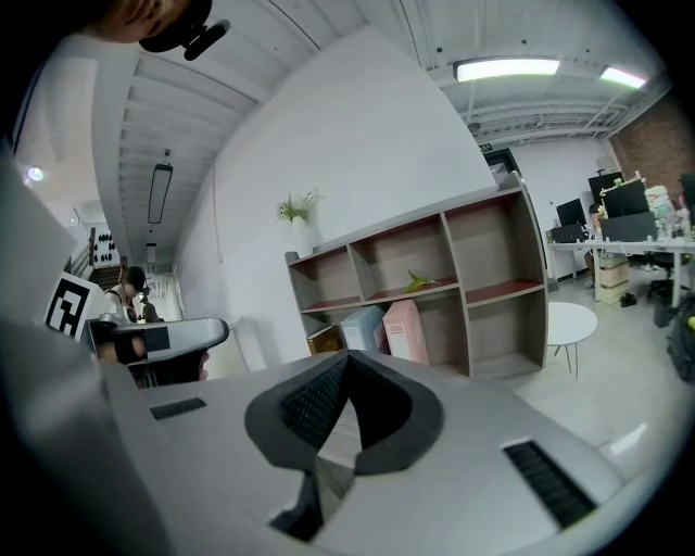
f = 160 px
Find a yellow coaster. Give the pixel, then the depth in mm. There isn't a yellow coaster in this view.
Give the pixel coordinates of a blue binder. (x=362, y=326)
